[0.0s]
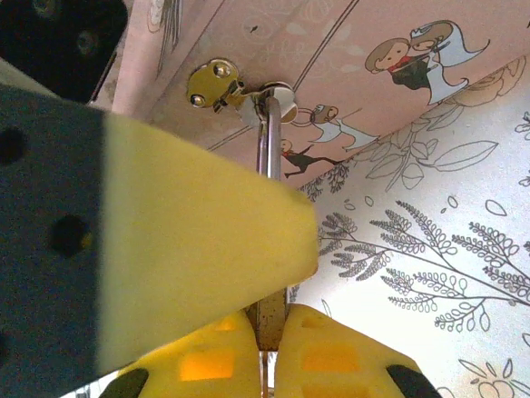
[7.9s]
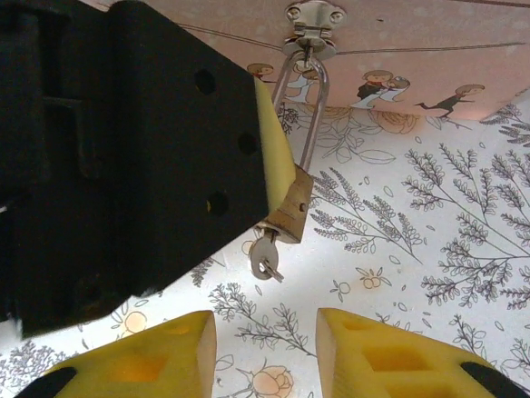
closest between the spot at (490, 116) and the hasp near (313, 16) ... the hasp near (313, 16)
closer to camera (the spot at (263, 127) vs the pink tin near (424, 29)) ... the spot at (263, 127)
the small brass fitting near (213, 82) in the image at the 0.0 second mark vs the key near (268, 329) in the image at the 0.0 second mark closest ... the key
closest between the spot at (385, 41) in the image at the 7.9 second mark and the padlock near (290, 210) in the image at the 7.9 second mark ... the padlock near (290, 210) in the image at the 7.9 second mark
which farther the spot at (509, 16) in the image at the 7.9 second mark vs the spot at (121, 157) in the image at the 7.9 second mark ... the spot at (509, 16) in the image at the 7.9 second mark
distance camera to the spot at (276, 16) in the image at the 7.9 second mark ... 13.6 centimeters
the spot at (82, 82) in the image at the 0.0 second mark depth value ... 12.0 centimeters
